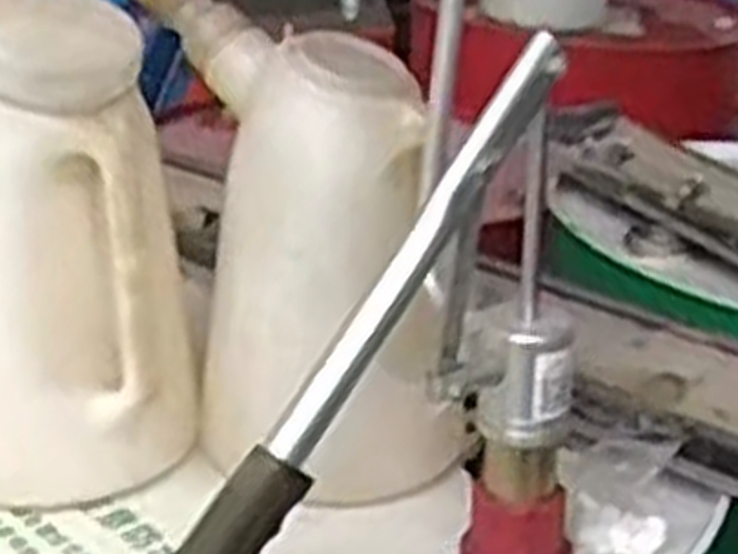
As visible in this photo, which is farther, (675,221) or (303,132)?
(675,221)

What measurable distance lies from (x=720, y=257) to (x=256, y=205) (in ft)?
1.860

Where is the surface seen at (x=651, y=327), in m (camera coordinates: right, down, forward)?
(0.214, 0.038, 1.080)

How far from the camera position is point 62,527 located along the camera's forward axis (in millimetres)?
891

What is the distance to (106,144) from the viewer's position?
2.760ft

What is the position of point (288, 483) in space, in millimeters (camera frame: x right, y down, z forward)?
(-39, 101, 704)

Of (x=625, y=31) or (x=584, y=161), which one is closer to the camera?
(x=584, y=161)

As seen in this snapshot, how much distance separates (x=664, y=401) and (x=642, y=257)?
35.8 centimetres

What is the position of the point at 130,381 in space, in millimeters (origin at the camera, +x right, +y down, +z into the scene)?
(-145, 64, 881)

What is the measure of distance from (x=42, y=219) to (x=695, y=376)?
0.477 metres

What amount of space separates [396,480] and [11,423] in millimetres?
239

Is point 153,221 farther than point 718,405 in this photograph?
No

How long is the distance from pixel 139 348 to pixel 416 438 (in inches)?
7.02

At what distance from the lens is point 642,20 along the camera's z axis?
7.716ft

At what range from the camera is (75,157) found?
838mm

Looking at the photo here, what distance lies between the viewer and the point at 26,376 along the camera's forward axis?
34.74 inches

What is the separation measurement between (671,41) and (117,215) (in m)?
1.650

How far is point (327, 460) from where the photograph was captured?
91.1 cm

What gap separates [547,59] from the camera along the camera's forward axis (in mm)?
723

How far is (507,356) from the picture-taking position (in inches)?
30.51

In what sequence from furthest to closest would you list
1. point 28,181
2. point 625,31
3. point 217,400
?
point 625,31 > point 217,400 > point 28,181

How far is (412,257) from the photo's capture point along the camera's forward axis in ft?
2.320

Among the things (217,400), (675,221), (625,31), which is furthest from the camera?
(625,31)
